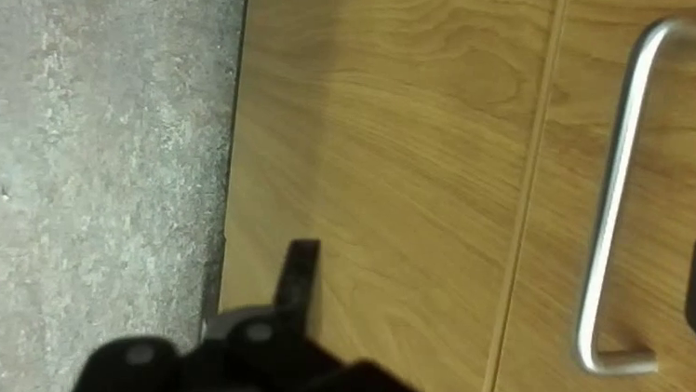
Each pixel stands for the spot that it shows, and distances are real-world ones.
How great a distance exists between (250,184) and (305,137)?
188mm

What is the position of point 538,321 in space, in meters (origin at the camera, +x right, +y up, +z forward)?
(0.075, -0.050, 0.269)

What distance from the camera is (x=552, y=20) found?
0.891 ft

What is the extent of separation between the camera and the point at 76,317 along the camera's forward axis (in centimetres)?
93.4

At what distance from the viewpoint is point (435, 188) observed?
0.354 meters

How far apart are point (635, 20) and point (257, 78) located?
545 millimetres

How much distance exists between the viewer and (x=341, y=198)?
1.571 feet

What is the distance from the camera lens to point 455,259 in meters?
0.333

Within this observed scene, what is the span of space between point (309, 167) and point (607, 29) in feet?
1.096

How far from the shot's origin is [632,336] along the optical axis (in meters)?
0.223

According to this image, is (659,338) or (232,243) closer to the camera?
(659,338)

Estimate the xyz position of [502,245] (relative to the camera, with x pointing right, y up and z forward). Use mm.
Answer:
(68, -21, 297)

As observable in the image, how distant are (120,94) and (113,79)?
2.1 centimetres

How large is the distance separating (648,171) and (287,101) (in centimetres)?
43.0

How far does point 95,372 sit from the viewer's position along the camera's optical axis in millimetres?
106

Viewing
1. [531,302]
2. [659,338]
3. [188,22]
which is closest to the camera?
[659,338]

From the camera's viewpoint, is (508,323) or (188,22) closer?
(508,323)

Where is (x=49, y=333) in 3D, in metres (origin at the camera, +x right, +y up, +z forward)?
(-0.397, -0.183, 0.928)

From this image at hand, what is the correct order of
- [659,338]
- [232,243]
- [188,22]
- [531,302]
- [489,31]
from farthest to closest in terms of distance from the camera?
1. [188,22]
2. [232,243]
3. [489,31]
4. [531,302]
5. [659,338]

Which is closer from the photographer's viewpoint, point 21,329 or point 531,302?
point 531,302

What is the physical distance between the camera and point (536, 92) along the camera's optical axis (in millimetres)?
279

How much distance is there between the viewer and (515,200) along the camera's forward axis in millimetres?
289

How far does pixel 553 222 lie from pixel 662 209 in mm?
53
